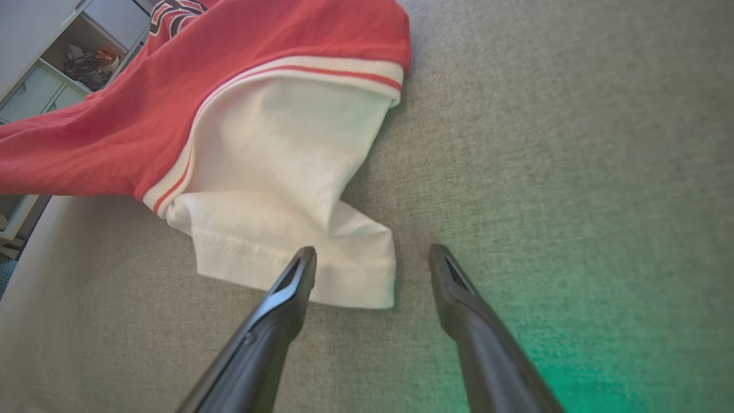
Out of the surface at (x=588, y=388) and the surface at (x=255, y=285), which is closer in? surface at (x=588, y=388)
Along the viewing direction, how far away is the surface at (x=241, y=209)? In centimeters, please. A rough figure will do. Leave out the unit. 11
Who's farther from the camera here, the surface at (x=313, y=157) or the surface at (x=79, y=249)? surface at (x=79, y=249)
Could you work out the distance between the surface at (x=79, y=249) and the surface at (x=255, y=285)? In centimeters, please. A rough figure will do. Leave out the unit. 22
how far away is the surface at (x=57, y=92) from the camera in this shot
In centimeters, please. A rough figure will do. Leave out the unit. 165
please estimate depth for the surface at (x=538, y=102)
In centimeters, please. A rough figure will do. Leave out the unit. 9
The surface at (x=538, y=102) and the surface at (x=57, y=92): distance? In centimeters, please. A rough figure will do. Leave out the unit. 260
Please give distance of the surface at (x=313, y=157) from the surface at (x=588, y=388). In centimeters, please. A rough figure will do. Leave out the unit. 11
